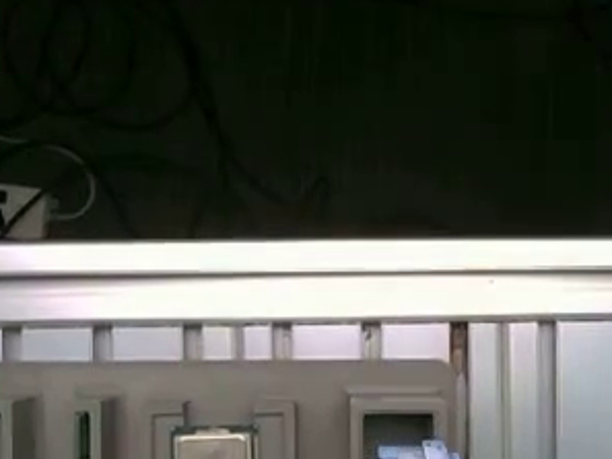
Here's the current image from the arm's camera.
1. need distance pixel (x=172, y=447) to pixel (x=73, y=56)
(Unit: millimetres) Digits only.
1010
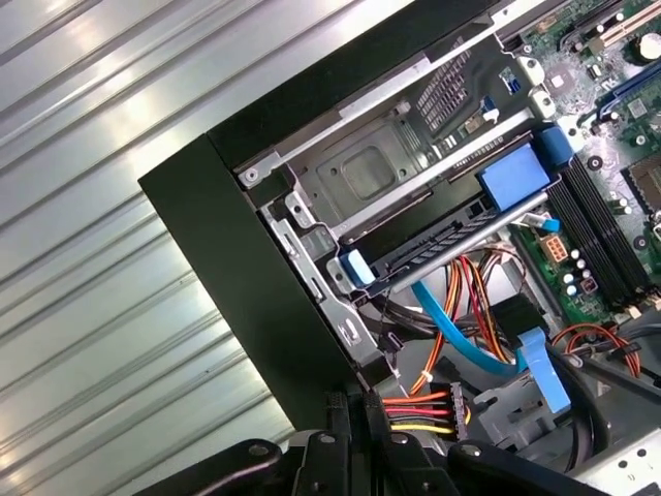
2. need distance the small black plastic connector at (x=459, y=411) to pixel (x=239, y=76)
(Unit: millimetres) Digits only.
304
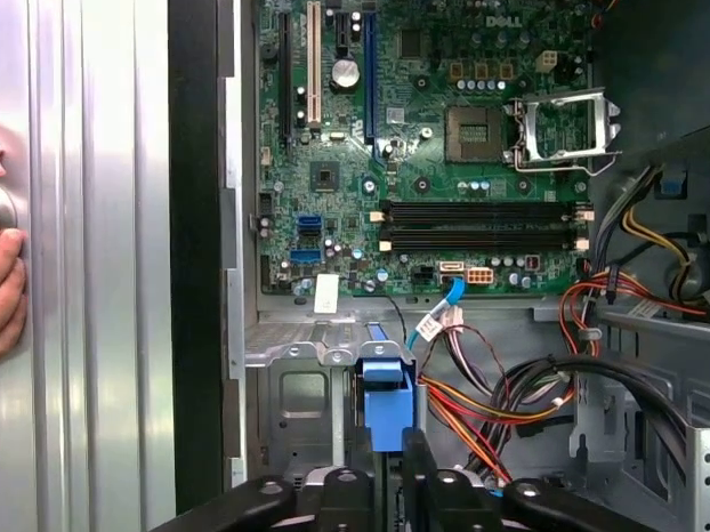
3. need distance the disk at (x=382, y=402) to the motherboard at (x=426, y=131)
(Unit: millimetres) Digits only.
213
